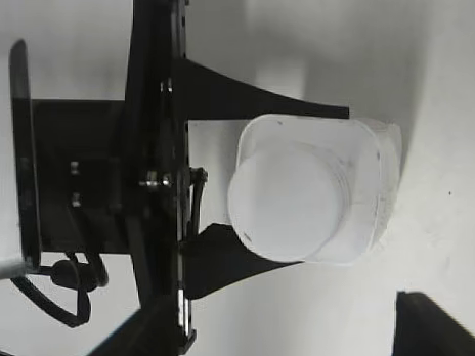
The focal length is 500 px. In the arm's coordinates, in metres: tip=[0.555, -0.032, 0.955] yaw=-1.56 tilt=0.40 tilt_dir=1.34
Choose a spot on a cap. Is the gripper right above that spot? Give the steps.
Cap: pixel (287, 197)
Spot straight below the gripper: (361, 229)
Gap right in the picture ~ -0.020 m
Gap up in the picture ~ 0.017 m
Picture right, in the arm's axes = (cos(yaw), sin(yaw)) = (cos(-1.56), sin(-1.56)) = (0.011, -1.000)
Picture up, in the arm's axes = (-sin(yaw), cos(yaw)) = (1.000, 0.011)
Move = gap right * picture right + gap up * picture up = -0.020 * (0.011, -1.000) + 0.017 * (1.000, 0.011) = (0.017, 0.020) m
Goal = tip + move = (0.555, -0.032) + (0.017, 0.020) = (0.572, -0.012) m
Length of the move = sqrt(0.017**2 + 0.020**2) = 0.026 m
Lined up (within 0.02 m)? 0.026 >= 0.02, so no
